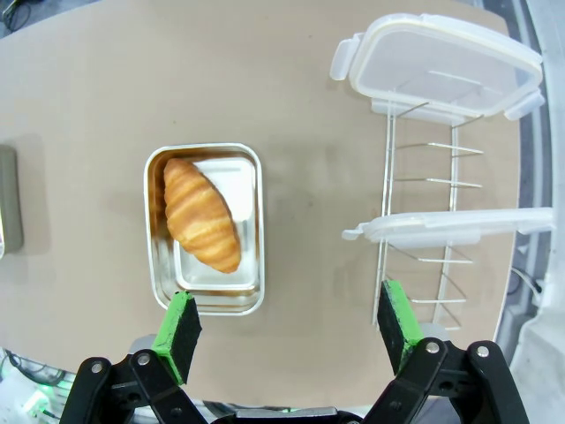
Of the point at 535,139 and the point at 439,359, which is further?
the point at 535,139

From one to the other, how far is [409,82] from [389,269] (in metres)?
0.226

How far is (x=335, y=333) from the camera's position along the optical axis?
403mm

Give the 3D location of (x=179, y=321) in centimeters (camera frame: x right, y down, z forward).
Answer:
(-3.8, 3.8, 11.2)

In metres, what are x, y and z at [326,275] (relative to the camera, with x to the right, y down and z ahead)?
(0.055, 0.069, 0.392)

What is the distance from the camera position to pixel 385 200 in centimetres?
37.8

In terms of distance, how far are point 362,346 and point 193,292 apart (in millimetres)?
235

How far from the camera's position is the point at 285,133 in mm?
370

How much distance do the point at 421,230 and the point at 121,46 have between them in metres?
0.425

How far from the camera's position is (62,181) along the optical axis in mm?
379

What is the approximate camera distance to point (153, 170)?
330mm

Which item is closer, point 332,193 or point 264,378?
point 332,193

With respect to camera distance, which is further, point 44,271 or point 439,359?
point 44,271

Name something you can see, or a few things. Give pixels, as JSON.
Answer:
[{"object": "clear lids", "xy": [437, 62]}]

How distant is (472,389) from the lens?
79 mm

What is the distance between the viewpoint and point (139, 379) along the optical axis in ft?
0.266

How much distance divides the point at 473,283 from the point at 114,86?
1.835 ft

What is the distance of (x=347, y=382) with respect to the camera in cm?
41.4
